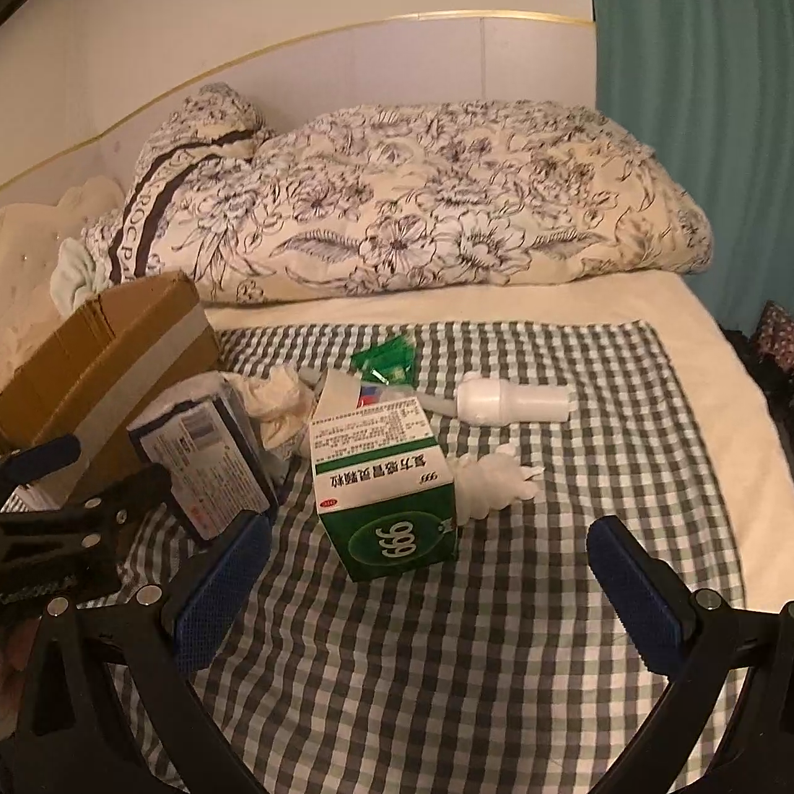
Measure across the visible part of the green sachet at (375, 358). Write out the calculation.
Physical size ≈ 6.9 cm
Edge pixels: (350, 358), (415, 360)
Apparent size = √((415 − 350)² + (360 − 358)²) = 65 px
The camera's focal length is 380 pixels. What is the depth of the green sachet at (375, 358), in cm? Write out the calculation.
Depth = focal length × physical size / apparent size = 380 × 6.9 / 65 = 40.3 cm
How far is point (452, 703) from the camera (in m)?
0.181
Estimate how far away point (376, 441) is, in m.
0.225
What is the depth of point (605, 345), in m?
0.392
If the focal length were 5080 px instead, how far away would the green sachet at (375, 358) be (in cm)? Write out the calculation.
Depth = focal length × physical size / apparent size = 5080 × 6.9 / 65 = 539.3 cm
